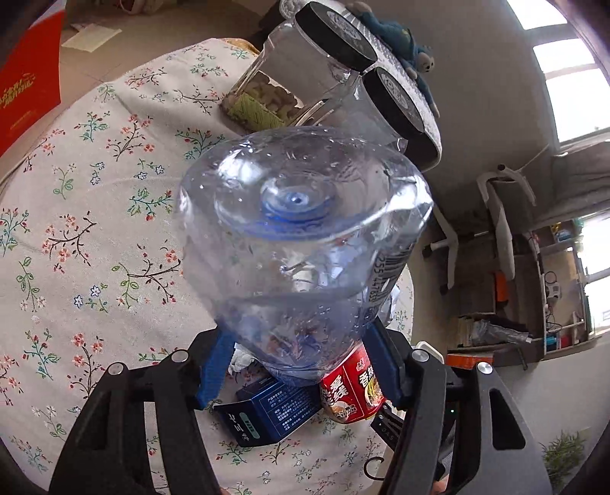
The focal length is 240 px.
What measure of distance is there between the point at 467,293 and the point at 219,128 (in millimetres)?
2023

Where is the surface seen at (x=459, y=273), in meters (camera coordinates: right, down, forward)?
(1.216, 0.167, 1.491)

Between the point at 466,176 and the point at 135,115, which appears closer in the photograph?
the point at 135,115

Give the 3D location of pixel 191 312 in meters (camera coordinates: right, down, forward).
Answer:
(-0.092, 0.051, 0.181)

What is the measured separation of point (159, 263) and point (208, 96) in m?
0.207

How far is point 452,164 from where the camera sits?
3.743 ft

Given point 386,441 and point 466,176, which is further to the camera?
point 466,176

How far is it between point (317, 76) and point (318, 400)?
0.309 metres

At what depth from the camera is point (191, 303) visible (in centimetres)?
18.2

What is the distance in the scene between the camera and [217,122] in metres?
0.223

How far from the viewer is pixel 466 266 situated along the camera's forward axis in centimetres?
138.4

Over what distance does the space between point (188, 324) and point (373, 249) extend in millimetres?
171

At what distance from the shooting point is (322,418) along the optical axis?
23.6cm

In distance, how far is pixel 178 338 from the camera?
16.7 cm

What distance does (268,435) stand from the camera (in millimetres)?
156

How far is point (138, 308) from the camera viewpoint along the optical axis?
0.151 meters

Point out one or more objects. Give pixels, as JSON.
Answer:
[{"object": "flowered tablecloth", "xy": [95, 229]}, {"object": "crushed clear plastic bottle", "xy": [301, 229]}]

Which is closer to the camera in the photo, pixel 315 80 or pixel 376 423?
pixel 315 80
